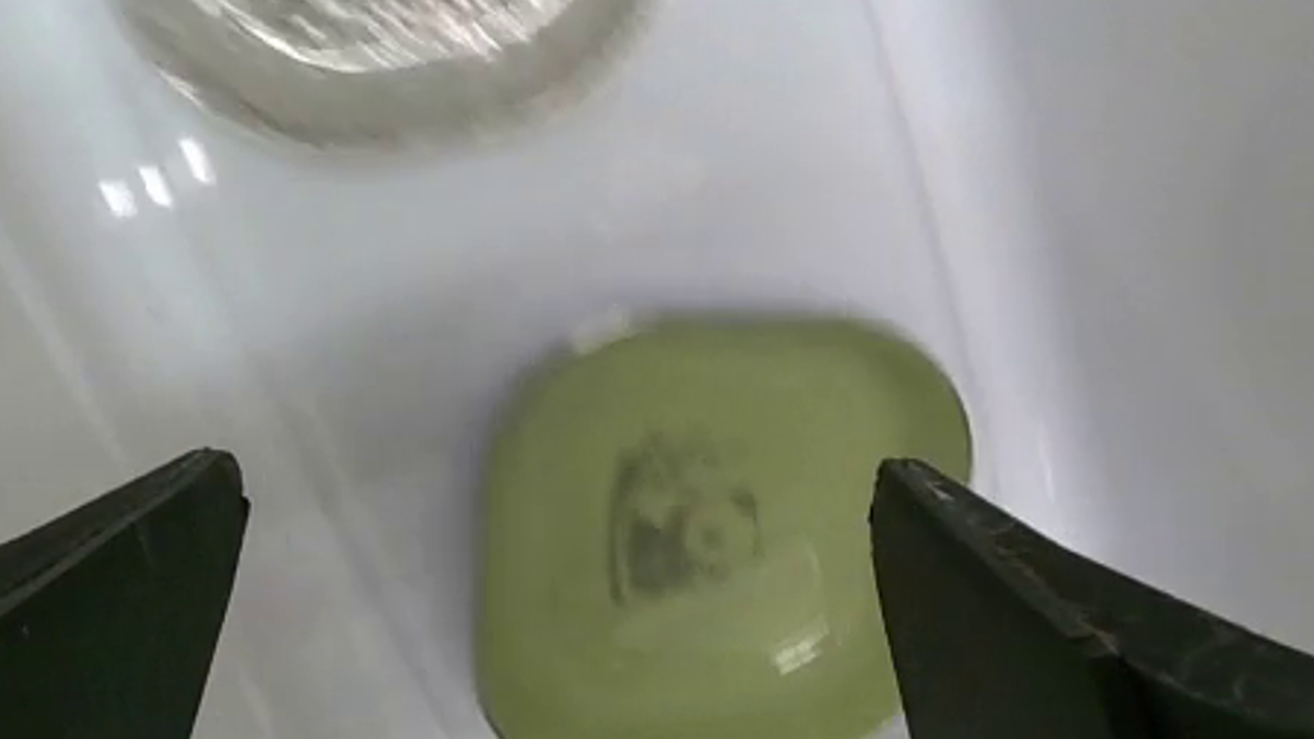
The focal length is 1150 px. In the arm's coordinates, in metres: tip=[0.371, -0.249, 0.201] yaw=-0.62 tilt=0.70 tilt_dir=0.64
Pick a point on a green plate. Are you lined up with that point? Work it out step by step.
Green plate: pixel (681, 632)
Spot straight below the gripper: (415, 271)
Offset right in the image ≈ 0.078 m
Offset up in the image ≈ -0.116 m
Image right, in the arm's axes = (cos(yaw), sin(yaw)) = (cos(-0.62), sin(-0.62)) = (0.814, -0.581)
Image up, in the arm's axes = (-sin(yaw), cos(yaw)) = (0.581, 0.814)
Move = offset right × image right + offset up × image up = 0.078 × (0.814, -0.581) + (-0.116) × (0.581, 0.814) = (-0.004, -0.140) m
Goal = tip + move = (0.371, -0.249) + (-0.004, -0.140) = (0.367, -0.389) m
Distance to move = √((-0.004)² + (-0.140)²) = 0.140 m
Lined up (within 0.02 m)? 0.140 ≥ 0.02, so no
